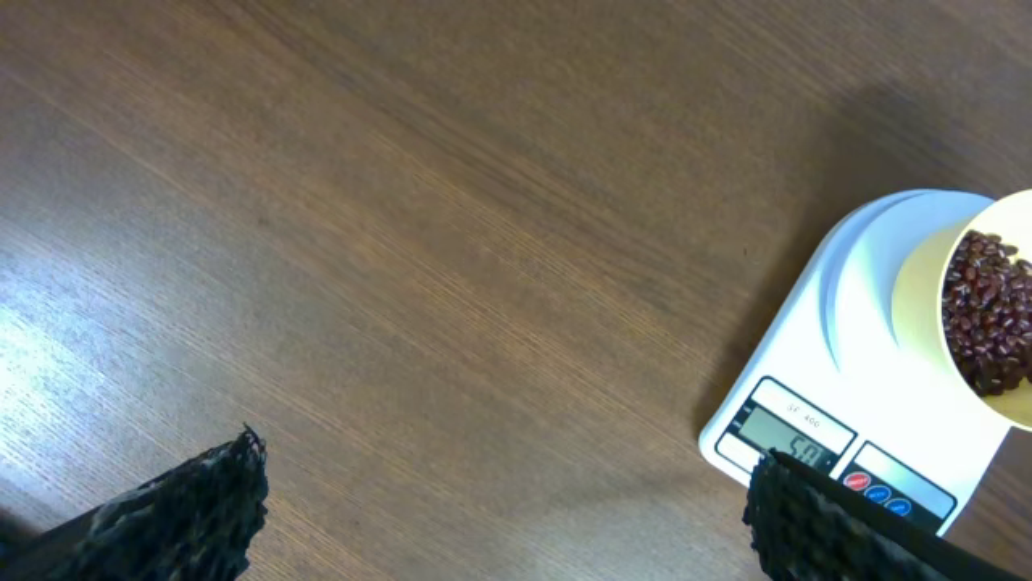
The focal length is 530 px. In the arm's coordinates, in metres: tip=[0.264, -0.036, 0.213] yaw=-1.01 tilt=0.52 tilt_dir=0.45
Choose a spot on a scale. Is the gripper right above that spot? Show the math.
Scale: pixel (855, 404)
Going straight down, the gripper lands at: (491, 369)
Gap right in the image: about 0.216 m
Gap up in the image: about -0.017 m
Image right, in the arm's axes = (cos(yaw), sin(yaw)) = (cos(-1.01), sin(-1.01)) = (0.532, -0.847)
Image up, in the arm's axes = (-sin(yaw), cos(yaw)) = (0.847, 0.532)
Move = gap right * image right + gap up * image up = 0.216 * (0.532, -0.847) + (-0.017) * (0.847, 0.532) = (0.101, -0.192) m
Target = tip + move = (0.264, -0.036) + (0.101, -0.192) = (0.365, -0.228) m
Distance to move = sqrt(0.101^2 + (-0.192)^2) = 0.217 m
Lined up (within 0.02 m)? 0.217 >= 0.02, so no
